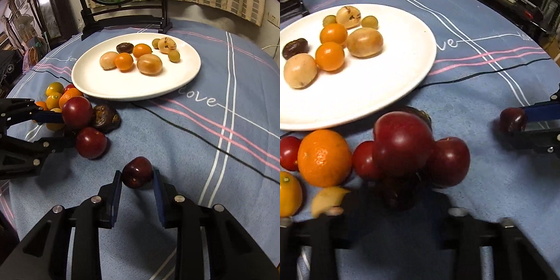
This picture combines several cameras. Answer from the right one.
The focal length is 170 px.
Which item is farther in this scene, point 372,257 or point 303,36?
point 303,36

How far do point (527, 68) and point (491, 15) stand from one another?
0.18 metres

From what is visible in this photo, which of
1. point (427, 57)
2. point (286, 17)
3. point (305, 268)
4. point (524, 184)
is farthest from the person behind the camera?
point (286, 17)

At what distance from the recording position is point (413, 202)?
119 millimetres

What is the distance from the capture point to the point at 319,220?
6.4 cm

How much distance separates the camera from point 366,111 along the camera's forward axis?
0.12 meters

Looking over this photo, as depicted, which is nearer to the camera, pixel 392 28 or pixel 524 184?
pixel 524 184

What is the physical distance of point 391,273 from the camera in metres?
0.10

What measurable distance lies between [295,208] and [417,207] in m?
0.10

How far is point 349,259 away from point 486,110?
0.640ft

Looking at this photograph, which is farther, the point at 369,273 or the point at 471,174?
the point at 471,174

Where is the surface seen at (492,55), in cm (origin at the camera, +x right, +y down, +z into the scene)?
(11.5, -12.6, 22.4)

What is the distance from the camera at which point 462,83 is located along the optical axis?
0.625 ft

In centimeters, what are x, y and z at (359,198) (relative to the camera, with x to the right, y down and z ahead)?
(-3.3, 3.3, 8.8)

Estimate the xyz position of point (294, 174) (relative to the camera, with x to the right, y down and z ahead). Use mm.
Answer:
(-113, 33, 123)

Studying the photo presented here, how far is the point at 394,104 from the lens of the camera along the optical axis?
6.49 inches

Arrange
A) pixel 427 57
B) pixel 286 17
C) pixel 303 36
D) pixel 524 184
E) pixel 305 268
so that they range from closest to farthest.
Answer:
1. pixel 305 268
2. pixel 524 184
3. pixel 427 57
4. pixel 303 36
5. pixel 286 17

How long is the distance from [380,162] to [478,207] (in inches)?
3.76

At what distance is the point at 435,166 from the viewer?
4.68 inches

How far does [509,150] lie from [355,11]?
0.928 ft

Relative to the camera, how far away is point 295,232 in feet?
0.19

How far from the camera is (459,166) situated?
119 millimetres

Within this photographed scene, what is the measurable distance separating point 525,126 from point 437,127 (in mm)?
88
